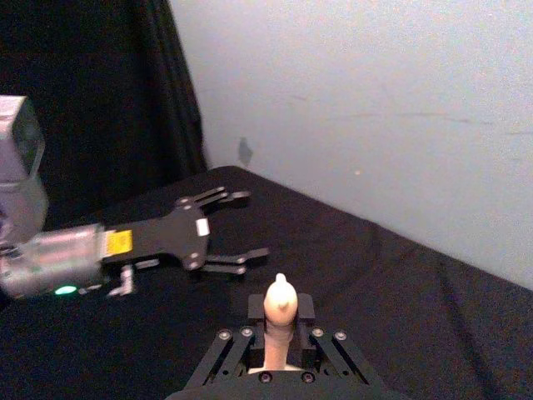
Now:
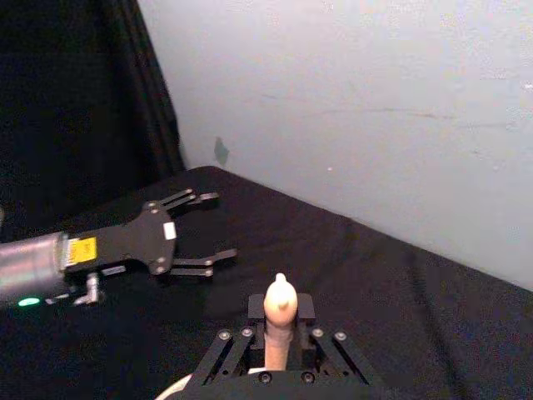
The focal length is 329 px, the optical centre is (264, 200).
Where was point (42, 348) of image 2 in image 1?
[75, 339]
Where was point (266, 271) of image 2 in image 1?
[294, 272]
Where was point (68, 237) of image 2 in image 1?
[105, 228]
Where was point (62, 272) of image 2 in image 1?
[99, 262]
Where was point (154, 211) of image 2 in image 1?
[187, 207]
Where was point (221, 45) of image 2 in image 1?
[250, 47]
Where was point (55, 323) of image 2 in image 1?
[86, 315]
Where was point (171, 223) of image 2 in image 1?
[204, 220]
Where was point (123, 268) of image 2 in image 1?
[157, 262]
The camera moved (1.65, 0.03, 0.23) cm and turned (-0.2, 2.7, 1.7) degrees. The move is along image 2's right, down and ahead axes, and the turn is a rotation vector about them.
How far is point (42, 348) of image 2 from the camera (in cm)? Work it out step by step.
Match in image 1: (75, 339)
Lens distortion: small
Without the rotation = (75, 339) rotated by (0.2, -2.7, -1.7) degrees = (58, 348)
Shift in x = 58 - 42 = 16 px
Pixels from centre = 58 - 264 = -206 px
Depth = (focal length × move right - pixels from centre × move ahead) / shift = (329 × 1.65 - (-206) × 0.23) / 16 = (542.85 - (-47.38)) / 16 = 590.23 / 16 = 36.9 cm
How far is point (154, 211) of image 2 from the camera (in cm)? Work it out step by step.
Match in image 1: (187, 207)
Lens distortion: small
Without the rotation = (187, 207) rotated by (0.2, -2.7, -1.7) degrees = (171, 208)
Shift in x = 171 - 154 = 17 px
Pixels from centre = 171 - 264 = -93 px
Depth = (focal length × move right - pixels from centre × move ahead) / shift = (329 × 1.65 - (-93) × 0.23) / 17 = (542.85 - (-21.39)) / 17 = 564.24 / 17 = 33.2 cm
